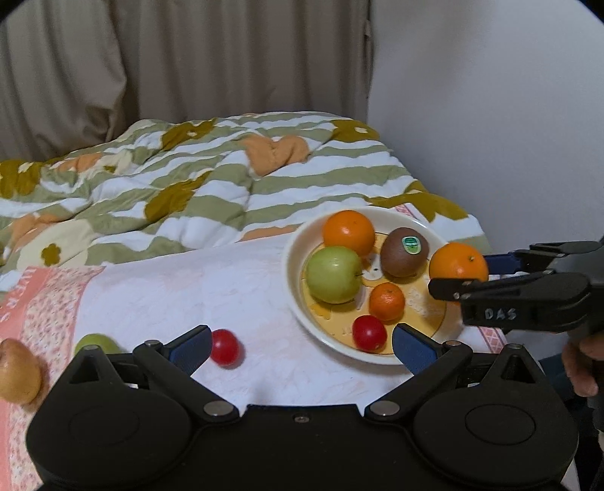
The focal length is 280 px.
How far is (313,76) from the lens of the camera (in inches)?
46.22

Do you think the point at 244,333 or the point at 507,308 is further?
the point at 244,333

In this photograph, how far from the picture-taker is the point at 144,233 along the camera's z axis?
0.62 m

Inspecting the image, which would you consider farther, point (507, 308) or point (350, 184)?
point (350, 184)

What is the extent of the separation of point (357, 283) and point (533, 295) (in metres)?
0.16

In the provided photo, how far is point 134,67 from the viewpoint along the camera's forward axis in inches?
32.87

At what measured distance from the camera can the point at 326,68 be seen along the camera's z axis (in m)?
1.14

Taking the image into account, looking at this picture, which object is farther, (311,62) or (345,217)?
(311,62)

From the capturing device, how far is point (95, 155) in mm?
807

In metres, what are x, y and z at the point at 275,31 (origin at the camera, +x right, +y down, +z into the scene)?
(-0.123, -1.026, 0.933)

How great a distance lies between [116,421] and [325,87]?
1.50m

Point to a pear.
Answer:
(17, 370)

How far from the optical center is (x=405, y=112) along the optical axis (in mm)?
946

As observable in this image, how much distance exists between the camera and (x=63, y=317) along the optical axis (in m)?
0.25

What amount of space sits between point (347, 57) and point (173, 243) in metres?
1.19

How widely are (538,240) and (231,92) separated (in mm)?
1339

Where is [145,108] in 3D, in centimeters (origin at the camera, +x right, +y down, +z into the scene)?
(-73.7, -72.7, 102.3)

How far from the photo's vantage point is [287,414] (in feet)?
0.20
